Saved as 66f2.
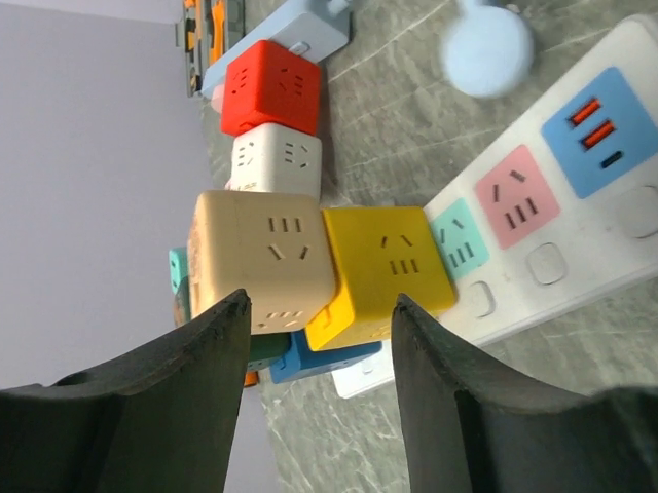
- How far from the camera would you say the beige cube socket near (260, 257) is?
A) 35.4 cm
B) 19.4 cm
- B
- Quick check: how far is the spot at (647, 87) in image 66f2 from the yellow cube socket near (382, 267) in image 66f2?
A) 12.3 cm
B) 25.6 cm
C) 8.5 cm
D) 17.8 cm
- A
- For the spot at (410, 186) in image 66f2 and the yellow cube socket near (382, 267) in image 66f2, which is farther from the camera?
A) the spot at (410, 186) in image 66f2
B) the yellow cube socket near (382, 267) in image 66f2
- A
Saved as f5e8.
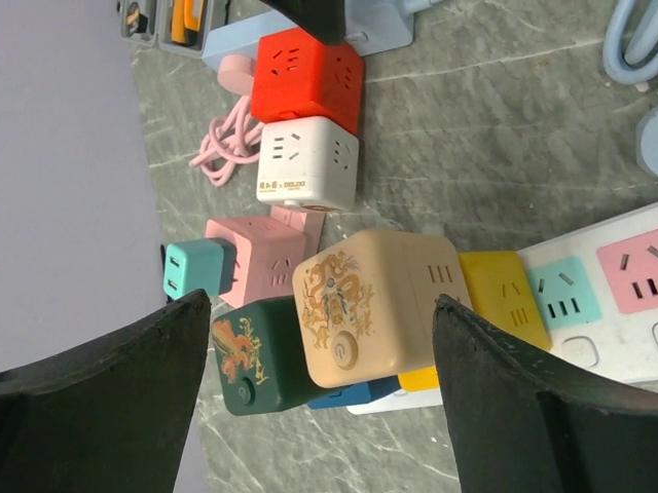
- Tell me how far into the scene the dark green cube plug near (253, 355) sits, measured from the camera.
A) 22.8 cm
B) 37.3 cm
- A
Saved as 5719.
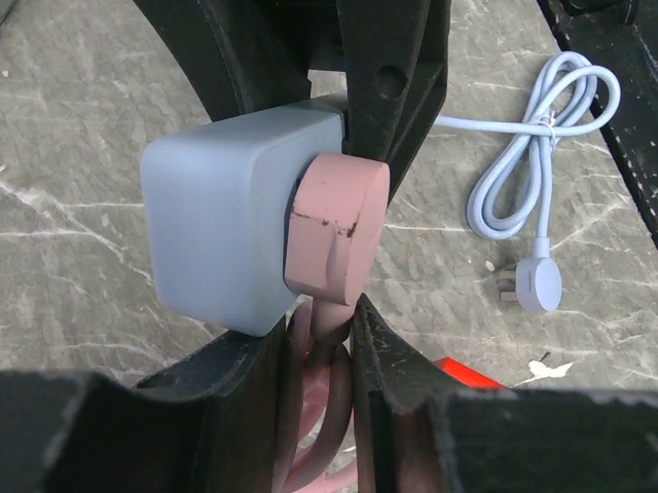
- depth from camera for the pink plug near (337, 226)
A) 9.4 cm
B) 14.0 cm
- A
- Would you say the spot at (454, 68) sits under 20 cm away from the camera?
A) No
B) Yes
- A
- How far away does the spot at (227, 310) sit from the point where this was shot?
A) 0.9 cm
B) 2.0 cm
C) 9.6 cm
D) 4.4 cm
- C
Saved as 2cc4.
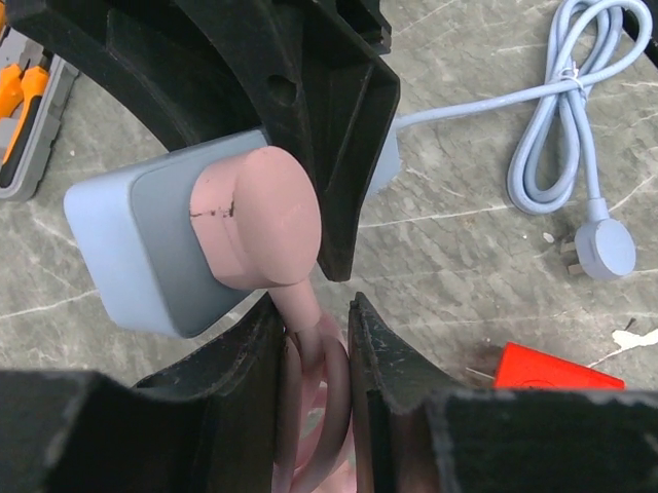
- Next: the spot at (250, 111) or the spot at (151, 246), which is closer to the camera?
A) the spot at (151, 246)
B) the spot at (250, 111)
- A
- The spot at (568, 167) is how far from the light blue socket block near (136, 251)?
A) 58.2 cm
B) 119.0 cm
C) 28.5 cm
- C
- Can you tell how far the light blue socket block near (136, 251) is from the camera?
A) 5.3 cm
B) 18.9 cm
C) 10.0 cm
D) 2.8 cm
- C
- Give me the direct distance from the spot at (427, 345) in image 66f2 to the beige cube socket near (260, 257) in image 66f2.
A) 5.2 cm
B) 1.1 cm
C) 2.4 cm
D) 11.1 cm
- D
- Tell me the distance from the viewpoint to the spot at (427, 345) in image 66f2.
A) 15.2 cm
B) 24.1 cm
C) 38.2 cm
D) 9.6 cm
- D
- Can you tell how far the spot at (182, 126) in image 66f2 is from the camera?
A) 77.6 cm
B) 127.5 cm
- A
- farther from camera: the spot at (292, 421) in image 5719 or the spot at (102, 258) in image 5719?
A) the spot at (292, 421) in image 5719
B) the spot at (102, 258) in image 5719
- B
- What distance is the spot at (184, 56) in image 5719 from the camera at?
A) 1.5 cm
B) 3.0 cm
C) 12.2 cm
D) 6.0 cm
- C
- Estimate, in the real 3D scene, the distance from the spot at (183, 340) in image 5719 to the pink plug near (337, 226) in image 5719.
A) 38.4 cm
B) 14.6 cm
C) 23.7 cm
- C
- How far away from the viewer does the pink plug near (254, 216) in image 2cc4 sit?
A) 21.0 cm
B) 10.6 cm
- B
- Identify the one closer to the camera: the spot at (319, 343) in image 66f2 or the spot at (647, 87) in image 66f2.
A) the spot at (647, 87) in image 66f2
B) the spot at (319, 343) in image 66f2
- A
